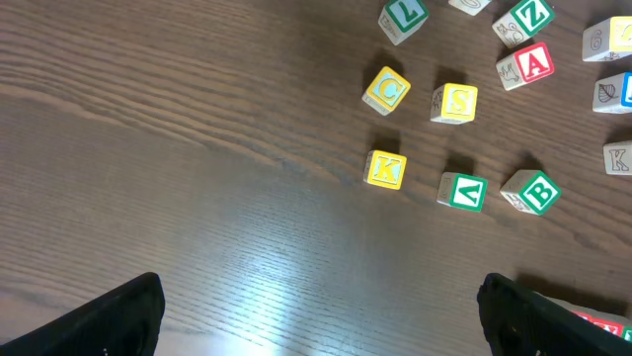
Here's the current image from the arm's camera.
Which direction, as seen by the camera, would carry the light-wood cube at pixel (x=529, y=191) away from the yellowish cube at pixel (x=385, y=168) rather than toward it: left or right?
Right

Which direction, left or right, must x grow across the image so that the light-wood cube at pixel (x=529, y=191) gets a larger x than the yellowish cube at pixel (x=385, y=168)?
Right

